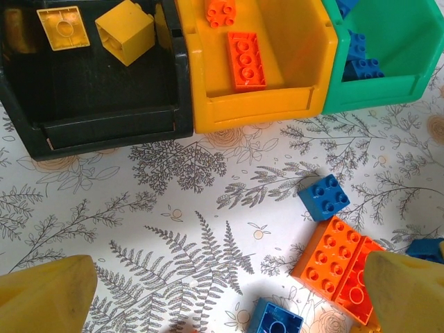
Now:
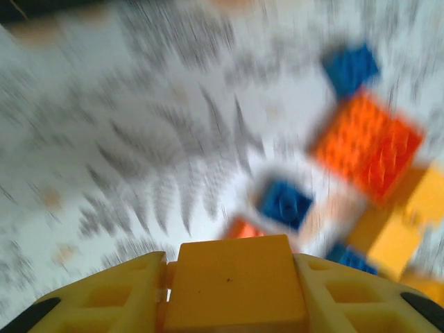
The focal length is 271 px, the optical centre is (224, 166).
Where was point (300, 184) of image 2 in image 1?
[286, 302]
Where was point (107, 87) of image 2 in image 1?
[113, 212]
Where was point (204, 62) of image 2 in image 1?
[200, 191]
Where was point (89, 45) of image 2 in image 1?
[102, 175]
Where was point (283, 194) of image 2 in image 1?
[271, 313]
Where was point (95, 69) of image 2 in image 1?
[105, 196]
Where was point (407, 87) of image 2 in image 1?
[369, 212]
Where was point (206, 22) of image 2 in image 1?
[203, 159]
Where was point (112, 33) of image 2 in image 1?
[124, 166]
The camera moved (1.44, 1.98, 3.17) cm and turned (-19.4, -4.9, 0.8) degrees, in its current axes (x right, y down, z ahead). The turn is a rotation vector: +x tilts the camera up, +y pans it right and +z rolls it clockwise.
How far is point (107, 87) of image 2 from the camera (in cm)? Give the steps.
In image 1: (113, 212)
Lens distortion: small
Without the rotation = (113, 212) rotated by (19.4, 4.9, -0.8) degrees = (139, 121)
Parallax in y = 121 − 87 = 34 px
Pixels from centre = 121 − 166 = -45 px
Depth = (focal length × move down − pixels from centre × move ahead) ÷ parallax = (271 × 1.98 − (-45) × 3.17) ÷ 34 = (536.58 − (-142.65)) ÷ 34 = 679.23 ÷ 34 = 20.0 cm
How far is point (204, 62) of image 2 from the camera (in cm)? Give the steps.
In image 1: (200, 191)
Lens distortion: small
Without the rotation = (200, 191) rotated by (19.4, 4.9, -0.8) degrees = (223, 98)
Parallax in y = 98 − 62 = 36 px
Pixels from centre = 98 − 166 = -68 px
Depth = (focal length × move down − pixels from centre × move ahead) ÷ parallax = (271 × 1.98 − (-68) × 3.17) ÷ 36 = (536.58 − (-215.56)) ÷ 36 = 752.14 ÷ 36 = 20.9 cm
